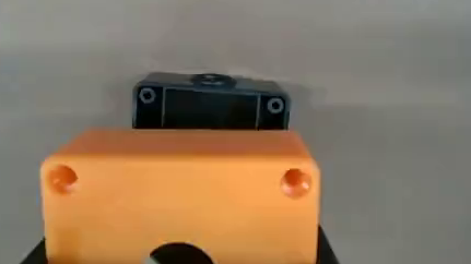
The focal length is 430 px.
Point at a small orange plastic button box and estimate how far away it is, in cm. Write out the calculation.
Pixel: (231, 195)
Edge pixels: (46, 241), (316, 241)
Span in the image = 316 - 46 = 270 px
Actual span: about 7.4 cm
Distance from the camera = focal length * actual span / span in the image = 430 * 7.4 / 270 = 11.8 cm
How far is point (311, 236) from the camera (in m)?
0.115
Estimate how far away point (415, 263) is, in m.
0.234
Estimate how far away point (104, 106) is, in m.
0.221
